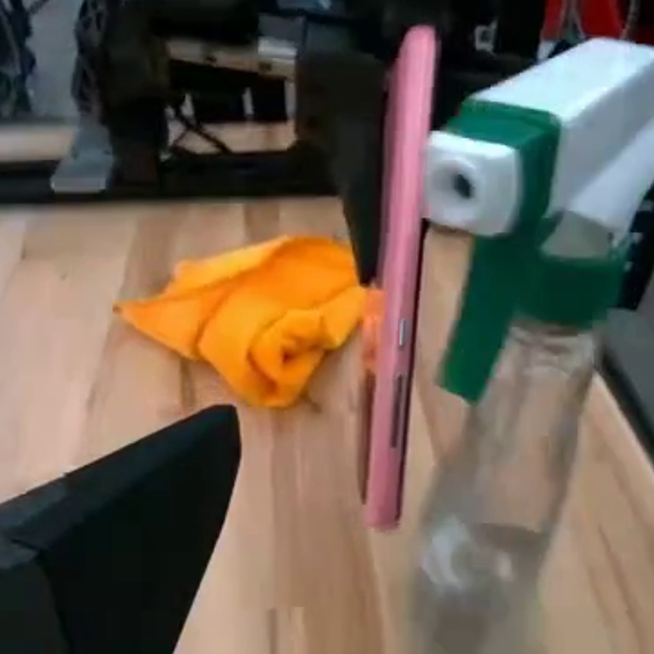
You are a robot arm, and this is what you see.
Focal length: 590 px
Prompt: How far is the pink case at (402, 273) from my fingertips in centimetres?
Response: Straight-line range from the fingertips to the pink case: 6.8 centimeters.

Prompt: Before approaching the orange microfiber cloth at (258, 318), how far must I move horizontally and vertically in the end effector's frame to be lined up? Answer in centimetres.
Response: The in-plane displacement from the gripper axis to the orange microfiber cloth at (258, 318) amounts to 11.2 centimeters left and 7.1 centimeters down.

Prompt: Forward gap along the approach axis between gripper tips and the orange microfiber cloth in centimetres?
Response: Depth-wise, along the approach, the orange microfiber cloth lies in front of the fingers by 27.8 centimeters.

